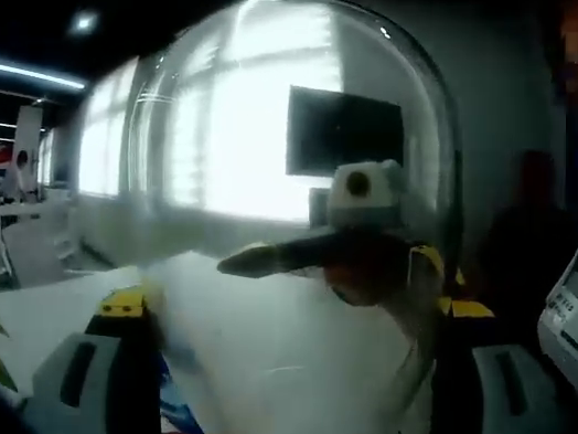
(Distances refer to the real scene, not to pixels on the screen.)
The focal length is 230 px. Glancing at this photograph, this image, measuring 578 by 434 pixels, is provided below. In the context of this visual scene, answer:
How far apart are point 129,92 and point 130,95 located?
7.0 cm

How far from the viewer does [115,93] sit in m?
2.08

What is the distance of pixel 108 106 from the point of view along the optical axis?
2132mm

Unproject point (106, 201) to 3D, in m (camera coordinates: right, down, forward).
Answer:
(-2.263, -0.126, 2.233)

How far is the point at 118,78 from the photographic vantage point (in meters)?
2.05

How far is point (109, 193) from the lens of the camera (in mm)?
2189

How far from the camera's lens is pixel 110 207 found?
2201 millimetres

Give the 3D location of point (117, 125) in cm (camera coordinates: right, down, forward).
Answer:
(-206.6, -102.2, 206.3)

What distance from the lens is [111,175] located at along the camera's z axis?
7.040ft

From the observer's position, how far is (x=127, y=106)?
1.99 meters

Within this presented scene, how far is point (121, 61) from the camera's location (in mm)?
2023

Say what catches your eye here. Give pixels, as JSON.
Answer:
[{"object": "white counter", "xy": [50, 308]}, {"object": "dark wall screen", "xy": [342, 135]}, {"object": "clear dome cover", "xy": [292, 159]}]

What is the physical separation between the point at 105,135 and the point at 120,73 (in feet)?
2.81
